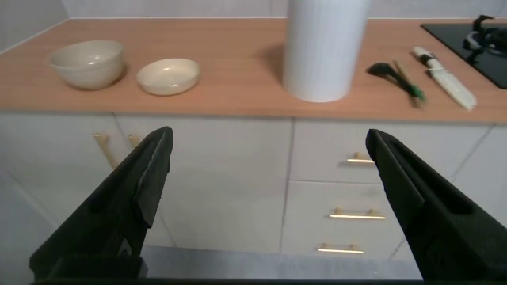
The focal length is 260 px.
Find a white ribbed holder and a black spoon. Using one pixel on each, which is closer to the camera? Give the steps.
White ribbed holder: pixel (323, 47), depth ≈ 43.1 cm
Black spoon: pixel (383, 70), depth ≈ 57.1 cm
Depths: 43.1 < 57.1
Closer: white ribbed holder
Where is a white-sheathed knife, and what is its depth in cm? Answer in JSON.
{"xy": [443, 75], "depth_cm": 56.1}
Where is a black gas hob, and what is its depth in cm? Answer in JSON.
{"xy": [483, 39], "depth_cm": 70.3}
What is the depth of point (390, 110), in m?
0.488
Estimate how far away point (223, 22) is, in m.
0.888
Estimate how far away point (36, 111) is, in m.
0.551
